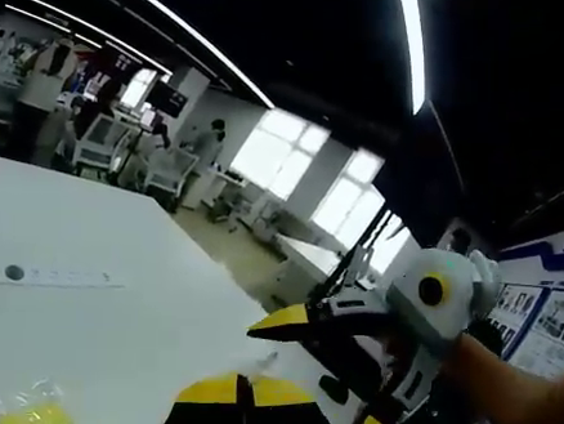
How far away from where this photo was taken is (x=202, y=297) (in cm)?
68.8

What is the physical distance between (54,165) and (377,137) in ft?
16.072

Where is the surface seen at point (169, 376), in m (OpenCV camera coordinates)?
(-0.184, 0.274, 0.367)

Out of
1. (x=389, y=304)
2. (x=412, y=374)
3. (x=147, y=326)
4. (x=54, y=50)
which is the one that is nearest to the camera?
(x=412, y=374)

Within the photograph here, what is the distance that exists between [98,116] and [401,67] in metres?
3.201

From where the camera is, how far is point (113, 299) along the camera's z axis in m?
0.447

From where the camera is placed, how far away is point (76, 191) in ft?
2.403

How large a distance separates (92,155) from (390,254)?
4506 mm

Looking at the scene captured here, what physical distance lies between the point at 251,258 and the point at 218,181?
1.639 m

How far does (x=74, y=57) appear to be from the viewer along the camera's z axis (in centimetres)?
164.8

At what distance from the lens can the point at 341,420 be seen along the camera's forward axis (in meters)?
0.510

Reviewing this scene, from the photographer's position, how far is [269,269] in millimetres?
4016

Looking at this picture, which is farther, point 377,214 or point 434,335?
point 377,214

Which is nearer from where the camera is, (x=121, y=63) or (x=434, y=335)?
(x=434, y=335)

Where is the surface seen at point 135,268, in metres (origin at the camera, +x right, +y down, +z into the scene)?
(-0.361, 0.135, 0.596)

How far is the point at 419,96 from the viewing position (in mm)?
2153

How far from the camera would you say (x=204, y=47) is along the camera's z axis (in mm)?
4640

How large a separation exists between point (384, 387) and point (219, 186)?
4875 millimetres

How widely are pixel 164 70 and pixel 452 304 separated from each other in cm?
738.0

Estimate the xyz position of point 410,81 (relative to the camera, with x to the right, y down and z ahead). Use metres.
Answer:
(1.201, -1.215, 2.114)

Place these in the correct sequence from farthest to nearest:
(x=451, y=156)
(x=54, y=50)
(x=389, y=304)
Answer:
(x=54, y=50)
(x=451, y=156)
(x=389, y=304)

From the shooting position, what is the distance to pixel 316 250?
10.118 feet

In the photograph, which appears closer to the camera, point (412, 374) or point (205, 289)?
point (412, 374)
